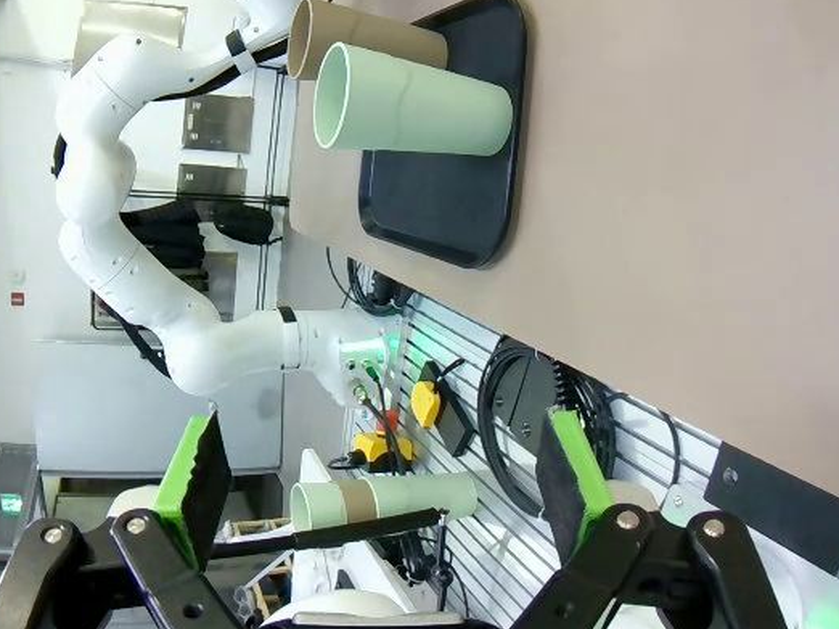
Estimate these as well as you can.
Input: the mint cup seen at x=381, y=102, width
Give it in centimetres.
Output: 7 cm
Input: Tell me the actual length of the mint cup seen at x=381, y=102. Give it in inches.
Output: 7 in
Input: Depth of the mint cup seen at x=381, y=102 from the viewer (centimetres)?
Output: 43 cm
